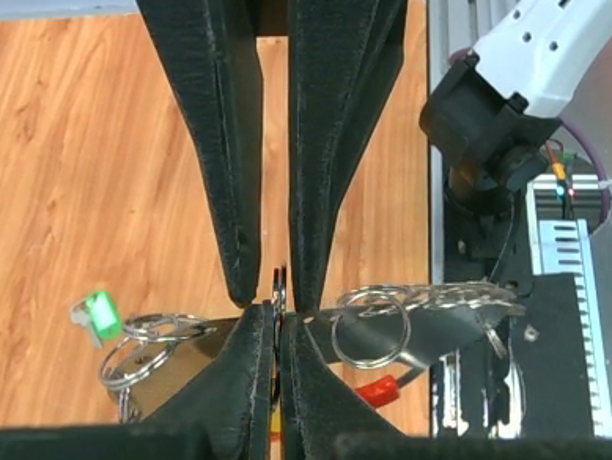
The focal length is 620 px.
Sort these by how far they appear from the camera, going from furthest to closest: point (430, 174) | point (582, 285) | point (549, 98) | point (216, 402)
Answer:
point (430, 174) > point (582, 285) > point (549, 98) > point (216, 402)

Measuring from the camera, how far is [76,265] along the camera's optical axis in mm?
575

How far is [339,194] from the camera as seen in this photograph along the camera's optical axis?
14.1 cm

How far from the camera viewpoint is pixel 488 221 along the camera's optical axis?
0.53 m

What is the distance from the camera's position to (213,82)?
123 millimetres

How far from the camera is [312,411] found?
8.4cm

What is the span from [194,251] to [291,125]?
1.495 ft

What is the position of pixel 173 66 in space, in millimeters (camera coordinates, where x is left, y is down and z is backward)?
(26, -32, -121)

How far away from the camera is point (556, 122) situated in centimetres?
43.3

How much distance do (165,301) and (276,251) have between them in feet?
0.36

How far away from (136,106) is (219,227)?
22.19 inches

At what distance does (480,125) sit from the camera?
43.3 cm

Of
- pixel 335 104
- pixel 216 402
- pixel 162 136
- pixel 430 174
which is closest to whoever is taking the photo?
pixel 216 402

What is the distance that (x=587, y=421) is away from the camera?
0.46 m

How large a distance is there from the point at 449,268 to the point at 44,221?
1.286 ft

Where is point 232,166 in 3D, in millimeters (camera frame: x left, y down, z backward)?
(16, -13, -131)

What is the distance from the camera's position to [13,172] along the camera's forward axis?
2.086 feet

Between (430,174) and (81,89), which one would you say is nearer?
(430,174)

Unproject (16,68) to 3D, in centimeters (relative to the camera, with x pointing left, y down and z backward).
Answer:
(34.1, -19.0, -70.9)

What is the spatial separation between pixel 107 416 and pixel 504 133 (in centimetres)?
38.1

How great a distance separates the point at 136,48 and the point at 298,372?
0.67 metres

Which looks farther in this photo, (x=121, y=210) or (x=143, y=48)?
(x=143, y=48)

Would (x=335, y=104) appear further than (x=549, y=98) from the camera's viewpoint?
No
